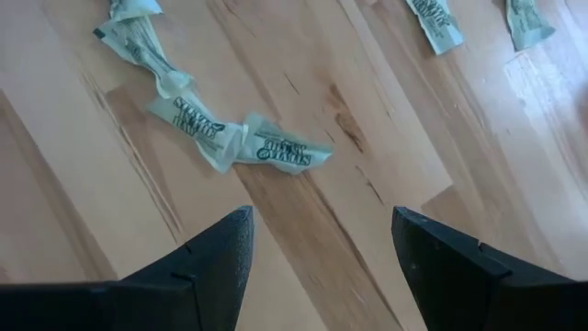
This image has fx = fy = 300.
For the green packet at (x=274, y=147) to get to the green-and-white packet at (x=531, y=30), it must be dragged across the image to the right.
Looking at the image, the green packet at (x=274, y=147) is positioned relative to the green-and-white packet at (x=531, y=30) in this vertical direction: down.
